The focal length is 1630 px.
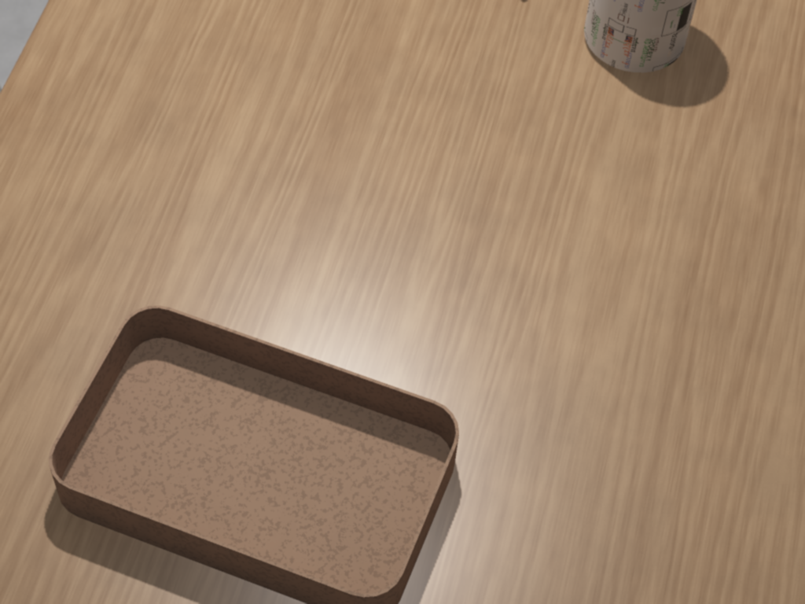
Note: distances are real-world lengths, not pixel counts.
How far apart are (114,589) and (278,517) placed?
112mm

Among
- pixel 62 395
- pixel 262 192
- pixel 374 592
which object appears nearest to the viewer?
pixel 374 592

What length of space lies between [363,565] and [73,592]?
0.598ft

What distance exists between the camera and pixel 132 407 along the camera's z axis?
1088 millimetres

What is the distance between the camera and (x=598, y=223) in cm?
118.9

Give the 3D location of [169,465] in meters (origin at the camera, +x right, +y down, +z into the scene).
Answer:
(-0.152, 0.107, 1.065)

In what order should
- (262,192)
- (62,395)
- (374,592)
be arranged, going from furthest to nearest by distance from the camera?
1. (262,192)
2. (62,395)
3. (374,592)

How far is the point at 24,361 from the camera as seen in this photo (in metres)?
1.108

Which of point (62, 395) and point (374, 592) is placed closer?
point (374, 592)

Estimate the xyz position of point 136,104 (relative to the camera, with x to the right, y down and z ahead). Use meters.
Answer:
(-0.202, -0.149, 1.234)

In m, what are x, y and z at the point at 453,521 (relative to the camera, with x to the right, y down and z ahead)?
(0.033, 0.142, 1.055)

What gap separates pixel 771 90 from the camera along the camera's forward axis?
49.84 inches

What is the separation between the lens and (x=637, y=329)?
1140mm

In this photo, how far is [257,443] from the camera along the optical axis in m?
1.077

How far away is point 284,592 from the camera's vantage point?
1.018 meters

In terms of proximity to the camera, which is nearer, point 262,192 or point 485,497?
point 485,497

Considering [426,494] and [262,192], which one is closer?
[426,494]

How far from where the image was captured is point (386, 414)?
42.93 inches

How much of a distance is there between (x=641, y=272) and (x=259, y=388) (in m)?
0.287

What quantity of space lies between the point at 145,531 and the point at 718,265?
45.0 cm

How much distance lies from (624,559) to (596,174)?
31.1 centimetres

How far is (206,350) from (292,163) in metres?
0.174

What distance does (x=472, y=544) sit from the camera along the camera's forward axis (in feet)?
3.432
